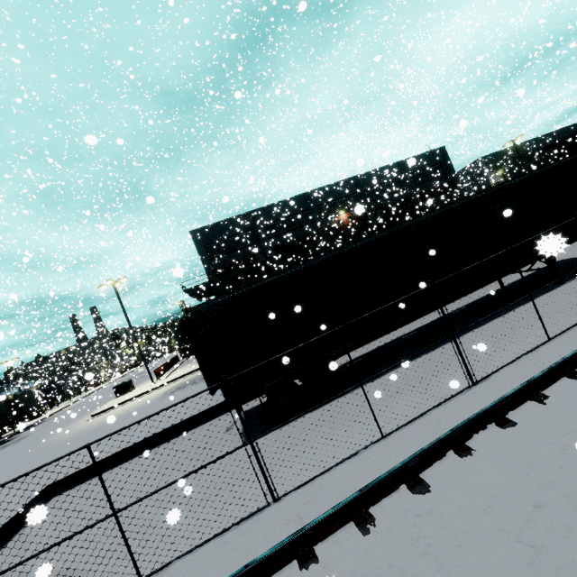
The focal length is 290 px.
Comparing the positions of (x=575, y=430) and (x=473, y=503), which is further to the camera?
(x=575, y=430)

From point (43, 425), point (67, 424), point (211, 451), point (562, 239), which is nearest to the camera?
point (562, 239)

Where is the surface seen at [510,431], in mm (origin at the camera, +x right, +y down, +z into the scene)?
(2950, 1897, 3830)

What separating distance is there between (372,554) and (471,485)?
1347 millimetres

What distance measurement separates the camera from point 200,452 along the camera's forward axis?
8.53 m

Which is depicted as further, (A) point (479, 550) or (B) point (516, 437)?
(B) point (516, 437)

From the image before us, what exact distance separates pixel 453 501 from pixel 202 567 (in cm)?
323

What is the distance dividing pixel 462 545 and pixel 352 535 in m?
1.14

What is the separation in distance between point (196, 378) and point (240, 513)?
58.1 feet

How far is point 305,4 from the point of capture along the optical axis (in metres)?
5.28

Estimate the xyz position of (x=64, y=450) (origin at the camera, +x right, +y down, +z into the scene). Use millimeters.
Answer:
(-11988, 8659, 15438)

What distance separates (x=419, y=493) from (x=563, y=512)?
4.31 feet

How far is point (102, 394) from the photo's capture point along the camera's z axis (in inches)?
1661

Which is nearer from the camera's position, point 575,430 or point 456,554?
point 456,554

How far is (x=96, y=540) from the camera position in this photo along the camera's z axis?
608cm

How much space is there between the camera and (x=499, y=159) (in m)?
67.8

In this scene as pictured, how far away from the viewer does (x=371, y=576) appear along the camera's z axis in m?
2.79

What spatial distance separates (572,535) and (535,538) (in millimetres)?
277

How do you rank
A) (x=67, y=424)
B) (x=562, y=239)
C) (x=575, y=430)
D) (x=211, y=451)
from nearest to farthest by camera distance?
(x=562, y=239) < (x=575, y=430) < (x=211, y=451) < (x=67, y=424)

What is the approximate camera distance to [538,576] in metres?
2.28

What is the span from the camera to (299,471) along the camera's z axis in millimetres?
5074

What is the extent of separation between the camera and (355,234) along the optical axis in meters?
41.0

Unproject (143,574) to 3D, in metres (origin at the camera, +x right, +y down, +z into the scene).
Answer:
(-2.04, 4.03, 4.06)
